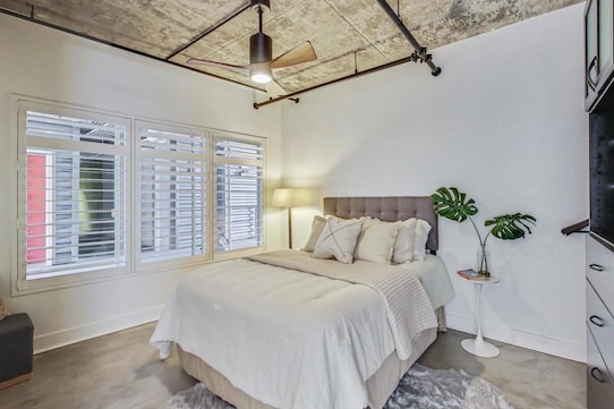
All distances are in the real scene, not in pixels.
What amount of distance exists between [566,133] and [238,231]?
3.86 m

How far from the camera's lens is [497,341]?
2915 mm

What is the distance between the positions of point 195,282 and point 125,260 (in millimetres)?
1604

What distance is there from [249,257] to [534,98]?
3.04 m

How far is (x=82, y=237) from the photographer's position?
307 centimetres

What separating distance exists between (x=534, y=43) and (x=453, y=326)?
2843mm

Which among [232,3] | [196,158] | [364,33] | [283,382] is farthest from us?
[196,158]

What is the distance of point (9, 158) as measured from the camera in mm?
2715

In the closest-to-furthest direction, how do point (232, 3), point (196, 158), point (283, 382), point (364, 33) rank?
point (283, 382), point (232, 3), point (364, 33), point (196, 158)

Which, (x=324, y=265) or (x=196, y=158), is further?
(x=196, y=158)

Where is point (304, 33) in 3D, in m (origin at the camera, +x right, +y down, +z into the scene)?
(-0.03, -1.72, 3.15)

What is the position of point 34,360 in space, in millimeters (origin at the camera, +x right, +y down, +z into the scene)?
(-2385, 1373, 2614)

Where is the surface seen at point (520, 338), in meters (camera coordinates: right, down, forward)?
(2.01, 1.26, 2.82)

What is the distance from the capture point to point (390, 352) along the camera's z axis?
6.10 feet

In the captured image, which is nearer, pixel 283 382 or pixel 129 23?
pixel 283 382

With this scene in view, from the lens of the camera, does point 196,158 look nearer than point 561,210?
No

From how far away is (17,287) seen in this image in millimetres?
2714

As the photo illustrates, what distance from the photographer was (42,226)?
2.84 meters

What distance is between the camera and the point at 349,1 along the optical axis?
8.76ft

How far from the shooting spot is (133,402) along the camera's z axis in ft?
6.67

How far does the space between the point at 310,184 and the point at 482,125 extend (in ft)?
7.62

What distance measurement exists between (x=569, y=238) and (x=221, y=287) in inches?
116

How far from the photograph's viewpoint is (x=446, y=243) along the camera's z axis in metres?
3.30
